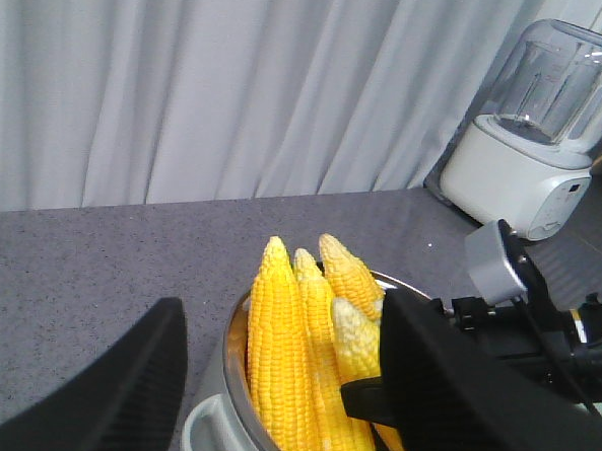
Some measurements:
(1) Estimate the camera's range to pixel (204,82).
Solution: around 62.0 centimeters
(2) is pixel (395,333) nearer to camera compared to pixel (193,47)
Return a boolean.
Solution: true
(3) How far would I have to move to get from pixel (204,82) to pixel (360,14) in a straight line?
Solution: around 24.4 centimeters
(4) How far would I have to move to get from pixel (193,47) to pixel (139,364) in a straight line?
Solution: around 56.7 centimeters
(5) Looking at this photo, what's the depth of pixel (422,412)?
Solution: around 9.6 centimeters
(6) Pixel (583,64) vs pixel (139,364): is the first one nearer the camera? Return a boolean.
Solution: false
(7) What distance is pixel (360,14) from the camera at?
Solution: around 69.0 centimeters
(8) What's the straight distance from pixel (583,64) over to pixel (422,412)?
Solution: around 93.1 centimeters
